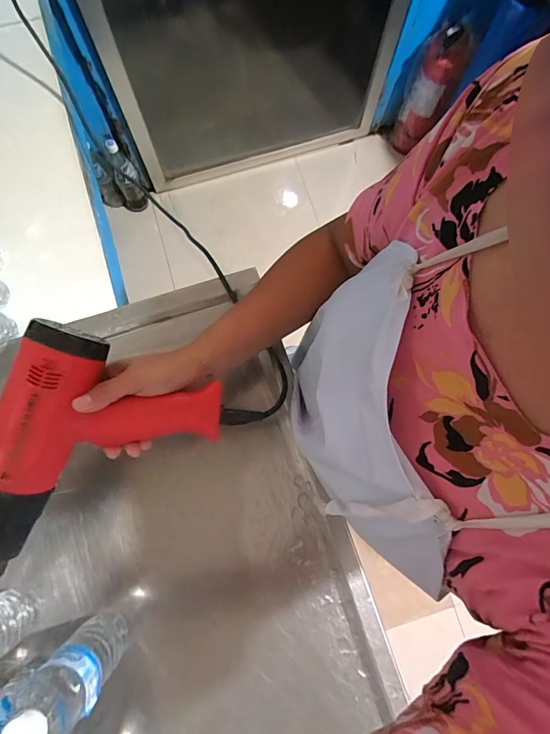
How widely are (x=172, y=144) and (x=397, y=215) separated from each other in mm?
1616

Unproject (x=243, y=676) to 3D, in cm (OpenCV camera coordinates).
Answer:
(-3.8, 37.0, 48.5)

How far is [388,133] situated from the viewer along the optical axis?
167.9cm

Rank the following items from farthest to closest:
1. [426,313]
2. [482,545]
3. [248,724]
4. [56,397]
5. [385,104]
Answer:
[385,104] > [248,724] > [56,397] > [426,313] > [482,545]

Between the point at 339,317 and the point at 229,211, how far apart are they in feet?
4.794

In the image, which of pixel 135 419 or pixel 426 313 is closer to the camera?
pixel 426 313

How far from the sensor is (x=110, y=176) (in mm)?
1371

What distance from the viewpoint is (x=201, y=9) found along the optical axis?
164.1cm

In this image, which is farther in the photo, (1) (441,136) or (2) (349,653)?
(2) (349,653)

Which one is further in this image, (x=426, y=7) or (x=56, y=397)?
(x=426, y=7)

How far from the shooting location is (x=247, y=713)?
0.478 m

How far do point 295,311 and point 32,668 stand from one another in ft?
1.640

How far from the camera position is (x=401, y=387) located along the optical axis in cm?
27.6

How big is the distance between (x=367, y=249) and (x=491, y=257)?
0.540ft

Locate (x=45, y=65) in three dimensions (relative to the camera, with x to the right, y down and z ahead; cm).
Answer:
(-36.6, -48.0, 64.5)

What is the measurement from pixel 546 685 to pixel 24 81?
0.959 meters

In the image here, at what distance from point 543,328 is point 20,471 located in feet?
1.315

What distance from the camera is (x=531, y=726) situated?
0.166 meters

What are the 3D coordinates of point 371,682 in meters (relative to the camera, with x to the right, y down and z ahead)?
(0.114, 0.373, 0.478)

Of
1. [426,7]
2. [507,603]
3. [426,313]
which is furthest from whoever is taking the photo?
[426,7]

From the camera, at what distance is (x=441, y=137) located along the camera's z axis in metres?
0.275

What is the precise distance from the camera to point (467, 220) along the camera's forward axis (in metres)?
0.242

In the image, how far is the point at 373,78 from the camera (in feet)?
4.656
